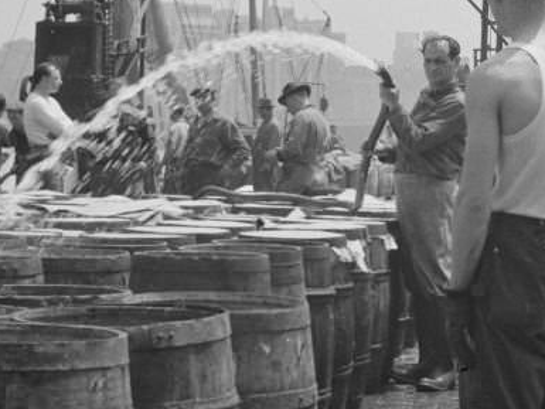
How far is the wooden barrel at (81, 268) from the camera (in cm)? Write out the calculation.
Edges: (41, 263), (131, 270)
Actual span ≈ 32.3 cm
Span in pixels = √((131 - 41)² + (270 - 263)²) = 90 px
Focal length ≈ 1730 px
Distance from the camera = focal length · actual span / span in pixels = 1730 · 32.3 / 90 = 620.9 cm
